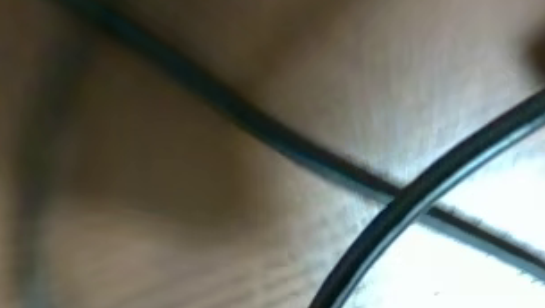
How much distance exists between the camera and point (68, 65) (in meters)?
0.111

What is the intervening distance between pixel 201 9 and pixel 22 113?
41 mm

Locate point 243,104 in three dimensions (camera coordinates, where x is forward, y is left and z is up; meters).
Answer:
(0.112, 0.005, 0.009)

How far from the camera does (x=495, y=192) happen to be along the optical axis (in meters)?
0.115

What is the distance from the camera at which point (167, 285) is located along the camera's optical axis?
124 millimetres

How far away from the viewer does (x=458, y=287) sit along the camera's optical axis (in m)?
0.121

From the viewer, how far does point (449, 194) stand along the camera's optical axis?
11.5 cm

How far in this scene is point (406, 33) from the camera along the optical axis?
10.7 centimetres

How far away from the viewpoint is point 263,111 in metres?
0.112

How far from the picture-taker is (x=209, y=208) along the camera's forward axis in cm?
11.9

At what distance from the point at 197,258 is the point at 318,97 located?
0.042 meters

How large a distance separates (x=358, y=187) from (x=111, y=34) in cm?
5.5

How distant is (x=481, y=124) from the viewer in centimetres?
11.1

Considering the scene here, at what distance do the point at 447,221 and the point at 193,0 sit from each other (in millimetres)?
65

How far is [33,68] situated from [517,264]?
0.104m

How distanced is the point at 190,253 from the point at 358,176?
0.127 feet

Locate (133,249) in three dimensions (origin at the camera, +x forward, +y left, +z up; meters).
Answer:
(0.122, 0.029, -0.020)

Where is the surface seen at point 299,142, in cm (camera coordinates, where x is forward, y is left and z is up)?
(11.4, -0.5, 0.2)
